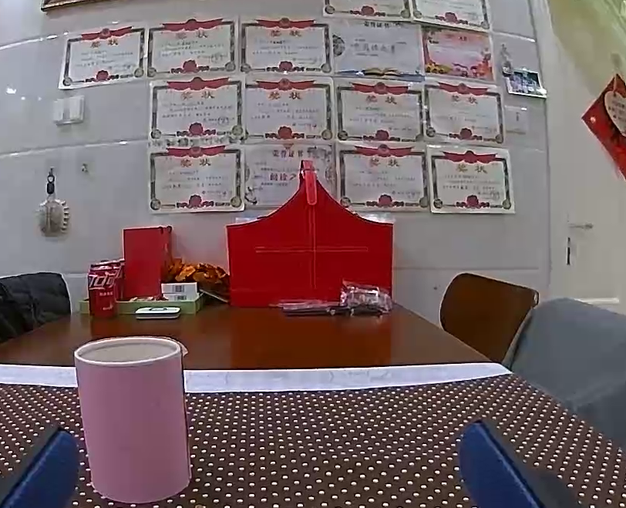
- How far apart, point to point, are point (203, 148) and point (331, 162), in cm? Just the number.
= 36.8
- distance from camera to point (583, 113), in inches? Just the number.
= 60.1
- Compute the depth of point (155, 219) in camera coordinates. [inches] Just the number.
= 51.6
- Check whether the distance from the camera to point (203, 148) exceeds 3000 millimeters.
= no
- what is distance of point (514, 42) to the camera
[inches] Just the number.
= 54.3
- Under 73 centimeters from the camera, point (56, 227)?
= no
